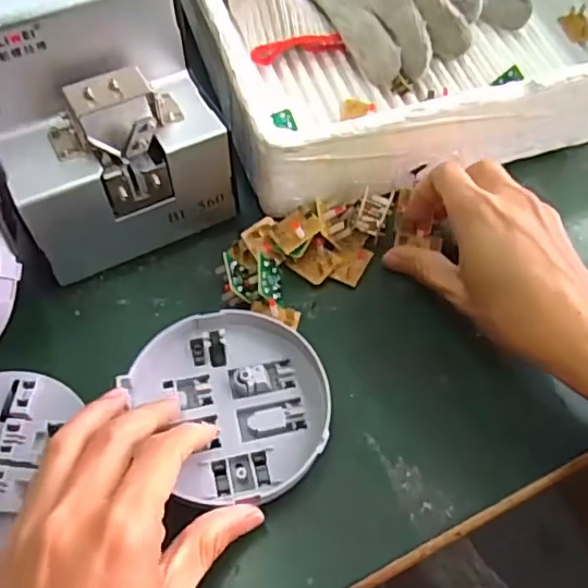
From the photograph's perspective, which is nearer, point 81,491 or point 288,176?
point 81,491

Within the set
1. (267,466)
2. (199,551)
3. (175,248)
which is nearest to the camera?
(199,551)

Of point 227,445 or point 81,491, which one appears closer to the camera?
point 81,491

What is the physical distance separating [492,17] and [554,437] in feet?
1.09

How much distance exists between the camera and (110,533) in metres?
0.21

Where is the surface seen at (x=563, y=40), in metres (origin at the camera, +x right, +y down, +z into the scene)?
(0.210, -0.197, 0.471)

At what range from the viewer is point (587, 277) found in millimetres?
306

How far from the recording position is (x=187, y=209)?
37.7cm

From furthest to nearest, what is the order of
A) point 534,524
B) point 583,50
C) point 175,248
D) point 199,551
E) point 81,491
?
1. point 534,524
2. point 583,50
3. point 175,248
4. point 199,551
5. point 81,491

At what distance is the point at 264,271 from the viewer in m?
0.37

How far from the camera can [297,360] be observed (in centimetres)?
33.4

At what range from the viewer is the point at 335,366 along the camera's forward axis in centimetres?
34.3

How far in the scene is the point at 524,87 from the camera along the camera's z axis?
1.211ft

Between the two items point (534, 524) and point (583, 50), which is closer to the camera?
point (583, 50)

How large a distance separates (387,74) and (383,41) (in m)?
0.02

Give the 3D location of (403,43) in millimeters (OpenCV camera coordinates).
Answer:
(78, -178, 429)

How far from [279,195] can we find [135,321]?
0.386 feet

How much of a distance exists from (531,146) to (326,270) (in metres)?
0.17

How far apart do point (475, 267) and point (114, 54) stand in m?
0.23

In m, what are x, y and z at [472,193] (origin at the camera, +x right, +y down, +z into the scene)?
(0.095, -0.054, 0.323)

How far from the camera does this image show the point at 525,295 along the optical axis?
29.9cm

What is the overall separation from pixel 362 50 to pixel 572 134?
162mm

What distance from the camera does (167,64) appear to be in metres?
0.36
